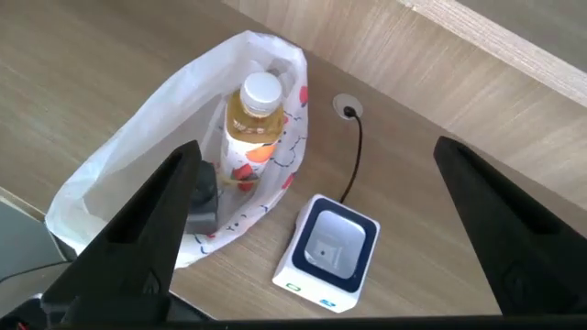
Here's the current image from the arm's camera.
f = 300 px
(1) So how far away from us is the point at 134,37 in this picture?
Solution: 20.3 in
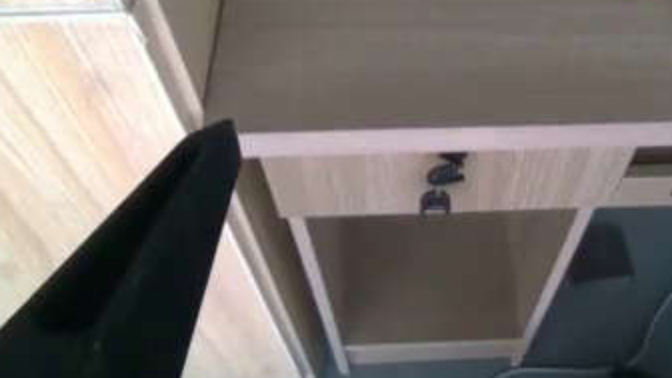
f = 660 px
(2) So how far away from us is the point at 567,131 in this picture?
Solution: 18.0 in
